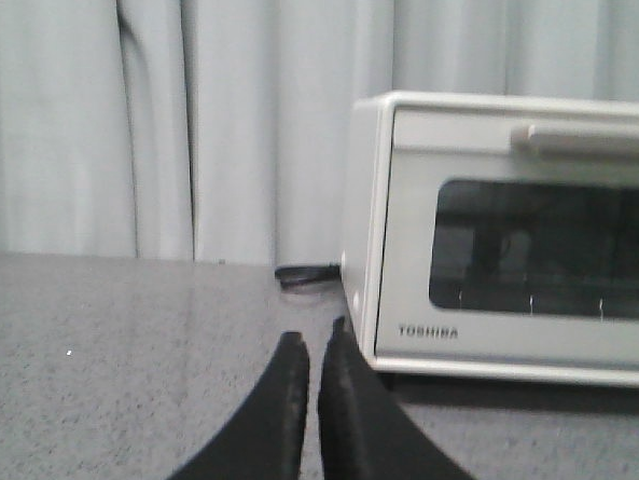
Q1. Given the surface at (334, 99) and the surface at (228, 411), return the one closer to the camera. Return JSON.
A1. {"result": "surface at (228, 411)"}

Q2. Given the surface at (161, 227) and the surface at (247, 447), return the one closer to the camera. Return JSON.
A2. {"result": "surface at (247, 447)"}

Q3. Given the surface at (186, 206) and the surface at (390, 402), return the one closer to the camera. Return JSON.
A3. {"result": "surface at (390, 402)"}

